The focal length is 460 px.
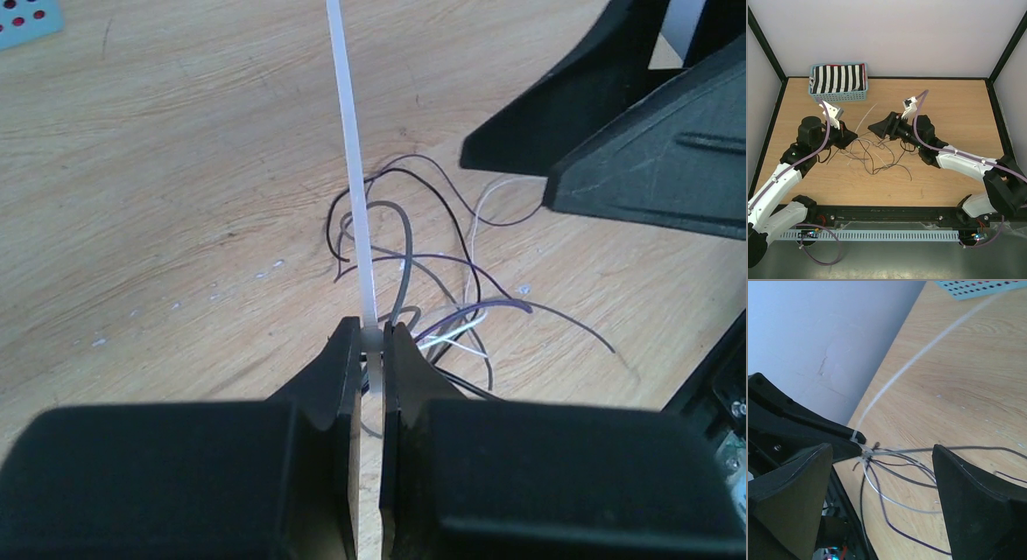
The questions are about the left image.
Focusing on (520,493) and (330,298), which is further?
(330,298)

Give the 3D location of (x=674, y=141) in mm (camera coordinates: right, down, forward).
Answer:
(78, -36, 117)

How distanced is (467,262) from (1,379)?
0.346 m

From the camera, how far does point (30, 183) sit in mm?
315

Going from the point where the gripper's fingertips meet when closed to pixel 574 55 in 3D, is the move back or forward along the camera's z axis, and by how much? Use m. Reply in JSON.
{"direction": "forward", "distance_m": 0.037}

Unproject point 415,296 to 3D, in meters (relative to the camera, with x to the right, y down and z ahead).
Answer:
(0.035, 0.013, 0.381)

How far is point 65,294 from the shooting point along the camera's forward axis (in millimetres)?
302

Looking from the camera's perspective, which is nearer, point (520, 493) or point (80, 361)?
point (520, 493)

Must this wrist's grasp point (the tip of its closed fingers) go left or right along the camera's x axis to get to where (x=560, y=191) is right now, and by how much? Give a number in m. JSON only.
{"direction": "right", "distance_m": 0.056}

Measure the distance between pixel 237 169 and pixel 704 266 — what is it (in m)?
0.499

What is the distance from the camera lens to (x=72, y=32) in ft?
1.173

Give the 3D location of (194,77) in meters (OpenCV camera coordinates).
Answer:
(-0.149, -0.170, 0.379)

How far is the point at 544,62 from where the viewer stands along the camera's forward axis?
52.0cm

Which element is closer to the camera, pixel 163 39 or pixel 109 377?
pixel 109 377

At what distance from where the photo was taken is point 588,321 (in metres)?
0.428

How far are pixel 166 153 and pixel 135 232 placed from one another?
0.227 feet

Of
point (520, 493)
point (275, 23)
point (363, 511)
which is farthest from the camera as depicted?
point (275, 23)

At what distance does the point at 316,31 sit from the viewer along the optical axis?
1.422 ft

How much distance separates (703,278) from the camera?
0.493 metres

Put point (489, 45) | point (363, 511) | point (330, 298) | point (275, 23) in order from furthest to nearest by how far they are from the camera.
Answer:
1. point (489, 45)
2. point (275, 23)
3. point (330, 298)
4. point (363, 511)

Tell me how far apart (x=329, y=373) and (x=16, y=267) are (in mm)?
303

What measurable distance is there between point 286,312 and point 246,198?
0.320 ft

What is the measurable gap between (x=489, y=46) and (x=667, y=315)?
0.343m

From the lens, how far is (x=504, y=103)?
0.480m

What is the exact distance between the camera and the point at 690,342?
0.459 m

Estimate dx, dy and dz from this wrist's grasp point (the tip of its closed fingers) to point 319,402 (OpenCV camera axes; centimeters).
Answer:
(-0.3, 0.3, -7.0)

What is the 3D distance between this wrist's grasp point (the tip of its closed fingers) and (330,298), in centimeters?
20.9
